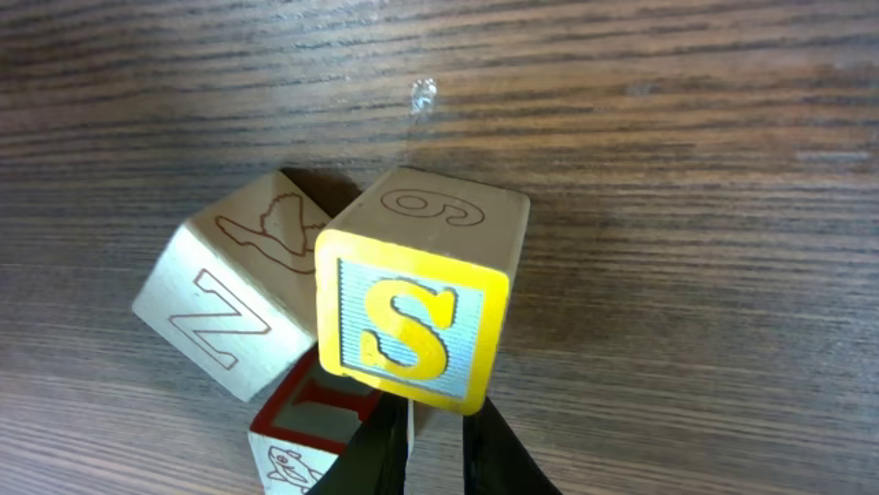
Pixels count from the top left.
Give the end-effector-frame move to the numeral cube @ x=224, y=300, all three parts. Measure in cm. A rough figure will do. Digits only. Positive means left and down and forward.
[+4, -3, -1]
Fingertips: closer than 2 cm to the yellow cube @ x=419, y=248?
nope
